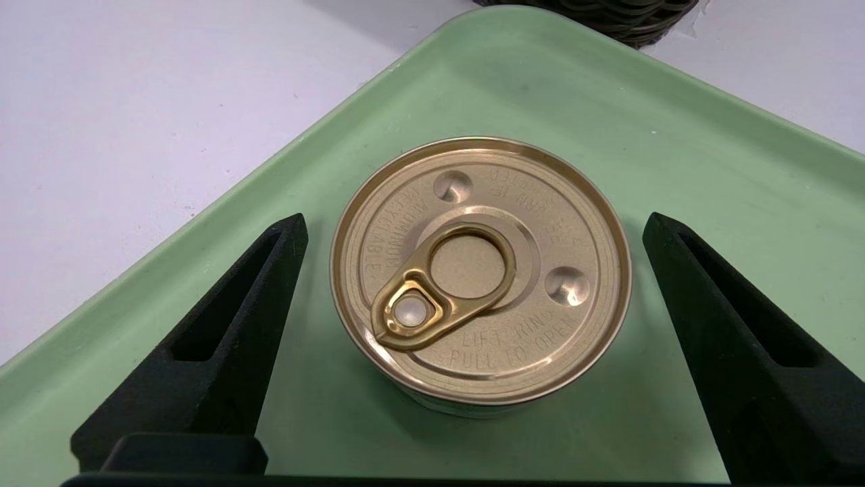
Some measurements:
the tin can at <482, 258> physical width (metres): 0.065
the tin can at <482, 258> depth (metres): 0.099
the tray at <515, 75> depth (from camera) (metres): 0.174
